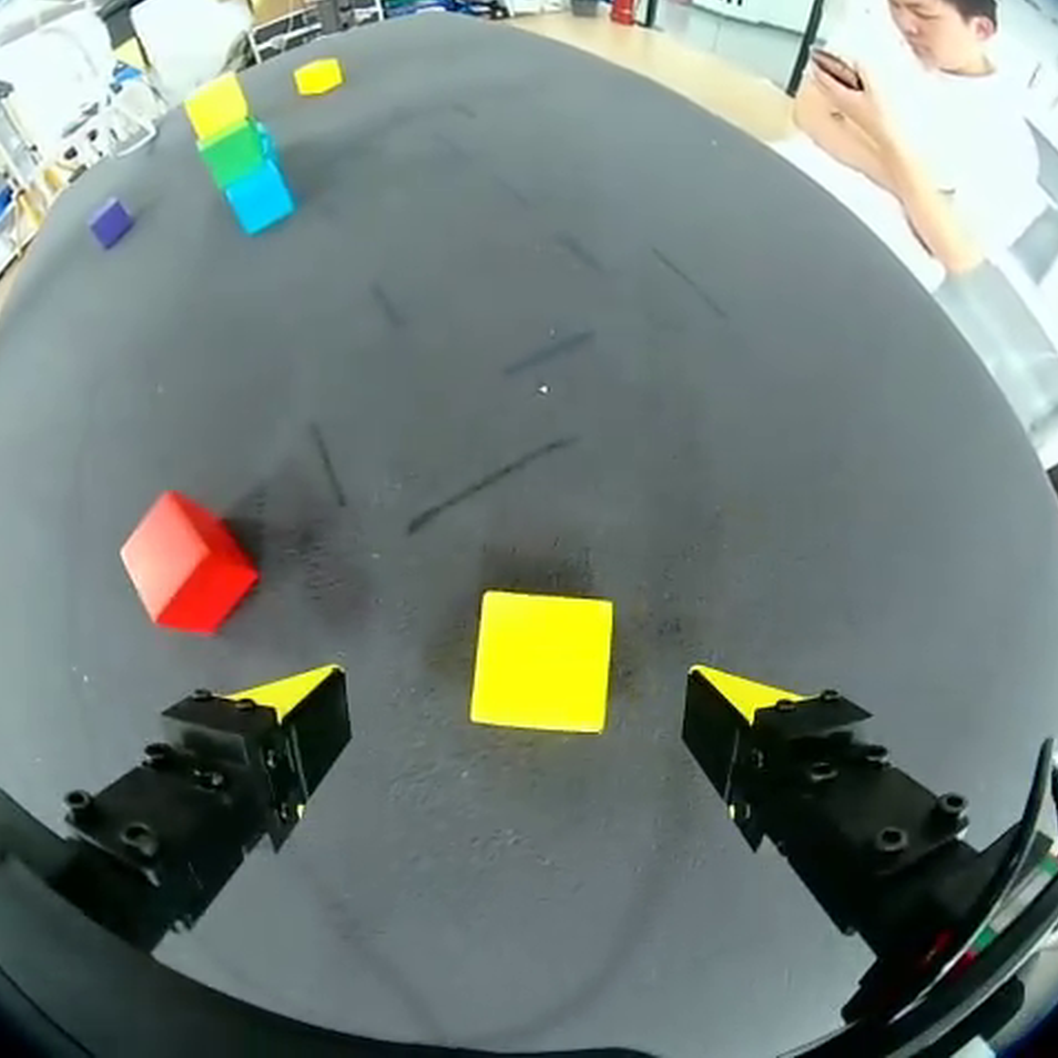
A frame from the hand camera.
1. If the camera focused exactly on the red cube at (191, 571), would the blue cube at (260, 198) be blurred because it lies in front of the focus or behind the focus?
behind the focus
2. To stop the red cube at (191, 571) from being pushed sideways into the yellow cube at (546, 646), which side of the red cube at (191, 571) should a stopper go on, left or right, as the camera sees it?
right
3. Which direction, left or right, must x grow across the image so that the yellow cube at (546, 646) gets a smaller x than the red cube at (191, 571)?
left
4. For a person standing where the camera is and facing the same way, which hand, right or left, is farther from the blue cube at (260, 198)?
right
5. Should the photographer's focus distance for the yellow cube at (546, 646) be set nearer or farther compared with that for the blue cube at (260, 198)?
nearer
